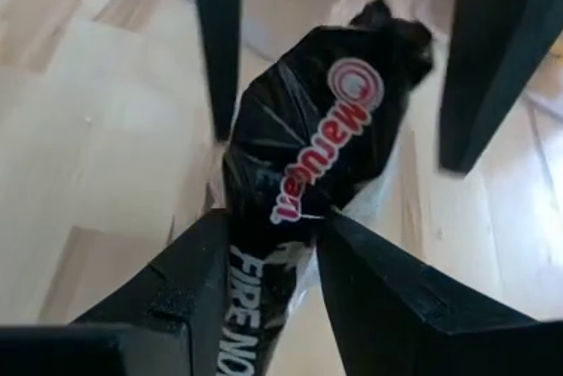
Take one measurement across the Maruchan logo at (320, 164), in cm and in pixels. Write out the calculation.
Real size: about 3.8 cm
Edge pixels: (295, 222), (366, 62)
Apparent size = sqrt((366 - 295)^2 + (222 - 62)^2) = 175 px
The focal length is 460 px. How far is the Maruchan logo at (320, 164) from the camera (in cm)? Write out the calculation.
Depth = focal length * real size / apparent size = 460 * 3.8 / 175 = 10.0 cm
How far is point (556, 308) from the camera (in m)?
0.237
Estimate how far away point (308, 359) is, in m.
0.198
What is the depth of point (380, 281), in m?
0.073
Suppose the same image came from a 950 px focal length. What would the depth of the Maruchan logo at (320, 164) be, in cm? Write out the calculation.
Depth = focal length * real size / apparent size = 950 * 3.8 / 175 = 20.6 cm
